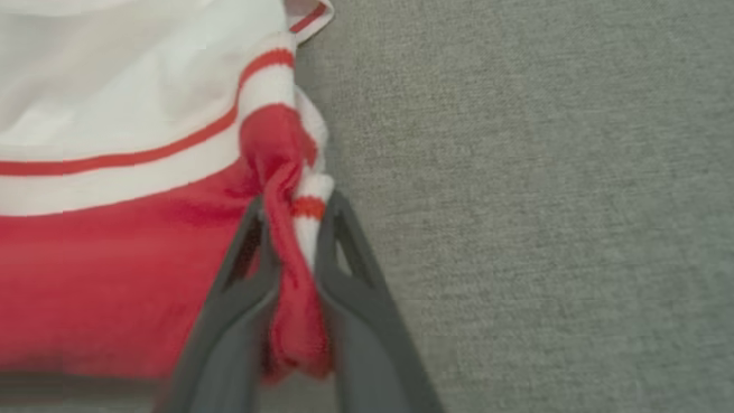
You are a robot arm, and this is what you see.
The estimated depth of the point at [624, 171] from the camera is 16 cm.
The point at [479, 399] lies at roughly 13 cm from the camera.
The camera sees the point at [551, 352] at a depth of 13 cm.
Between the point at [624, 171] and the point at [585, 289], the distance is 4 cm.
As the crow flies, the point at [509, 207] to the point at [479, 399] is 5 cm.
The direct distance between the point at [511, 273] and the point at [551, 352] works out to 2 cm.
